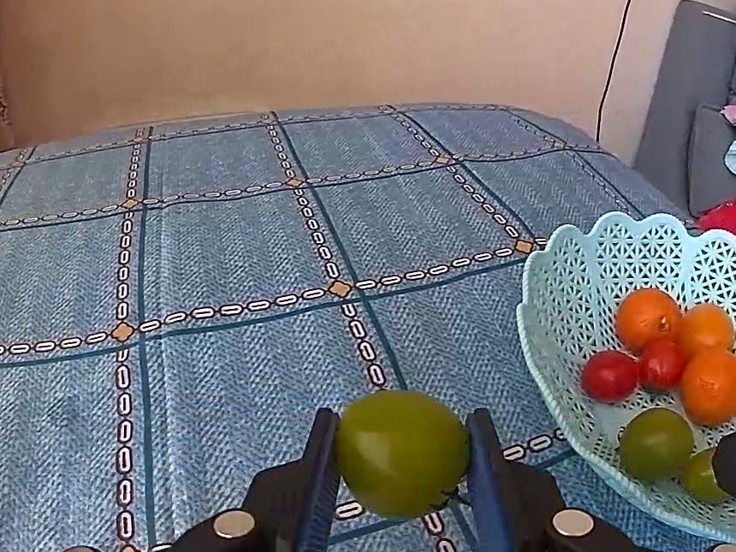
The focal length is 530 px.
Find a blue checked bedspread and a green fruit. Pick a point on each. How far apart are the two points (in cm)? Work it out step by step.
Blue checked bedspread: pixel (21, 356), depth ≈ 23.0 cm
Green fruit: pixel (402, 445), depth ≈ 10.4 cm
Gap in the image plane ≈ 20.4 cm
Depth gap = 23.0 - 10.4 = 12.6 cm
Distance = √(gap in the image plane² + depth gap²) = √(20.4² + 12.6²) = 24.0 cm
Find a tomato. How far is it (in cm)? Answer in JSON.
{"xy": [611, 376], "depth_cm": 24.1}
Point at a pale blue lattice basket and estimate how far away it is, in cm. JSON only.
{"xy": [578, 279], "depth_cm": 28.5}
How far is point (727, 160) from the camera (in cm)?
123.0
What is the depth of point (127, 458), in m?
0.204
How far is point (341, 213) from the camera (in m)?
0.358
